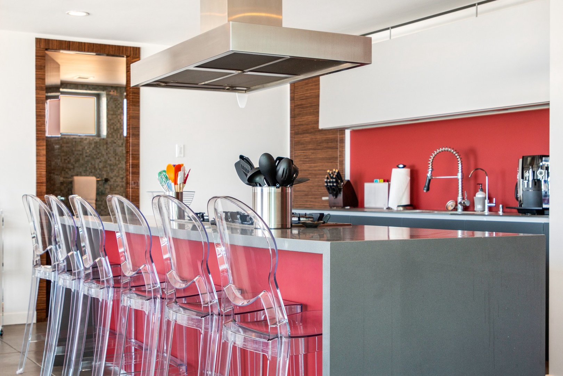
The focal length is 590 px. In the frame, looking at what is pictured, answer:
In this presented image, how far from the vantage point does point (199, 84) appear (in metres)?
3.54

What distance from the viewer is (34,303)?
11.3ft

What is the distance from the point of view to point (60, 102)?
642 centimetres

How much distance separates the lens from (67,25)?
4598mm

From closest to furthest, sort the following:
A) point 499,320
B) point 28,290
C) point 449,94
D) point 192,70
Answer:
point 499,320 < point 192,70 < point 449,94 < point 28,290

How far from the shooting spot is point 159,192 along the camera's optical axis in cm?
357

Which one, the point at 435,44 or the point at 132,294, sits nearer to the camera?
the point at 132,294

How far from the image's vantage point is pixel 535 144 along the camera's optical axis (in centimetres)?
391

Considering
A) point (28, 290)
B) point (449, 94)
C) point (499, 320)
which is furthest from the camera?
point (28, 290)

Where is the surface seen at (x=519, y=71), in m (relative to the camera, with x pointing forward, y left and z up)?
(3.62, -1.46, 0.71)

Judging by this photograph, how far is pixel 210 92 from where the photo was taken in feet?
18.0

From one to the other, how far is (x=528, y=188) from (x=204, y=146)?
2908 millimetres

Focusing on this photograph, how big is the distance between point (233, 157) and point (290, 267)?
3.44m

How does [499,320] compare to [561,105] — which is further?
[561,105]

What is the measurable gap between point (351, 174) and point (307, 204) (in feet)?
1.87

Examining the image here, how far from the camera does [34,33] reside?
480 centimetres

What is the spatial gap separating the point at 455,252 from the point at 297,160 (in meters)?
3.75

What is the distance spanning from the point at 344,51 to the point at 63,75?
431 centimetres

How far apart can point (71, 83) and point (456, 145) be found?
4199 mm

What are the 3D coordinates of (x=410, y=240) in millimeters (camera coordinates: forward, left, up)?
(1929, -421, -170)

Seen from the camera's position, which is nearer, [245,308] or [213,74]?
[245,308]

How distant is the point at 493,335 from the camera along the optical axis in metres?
2.12

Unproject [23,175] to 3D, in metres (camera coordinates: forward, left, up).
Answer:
(4.75, 2.08, 0.10)
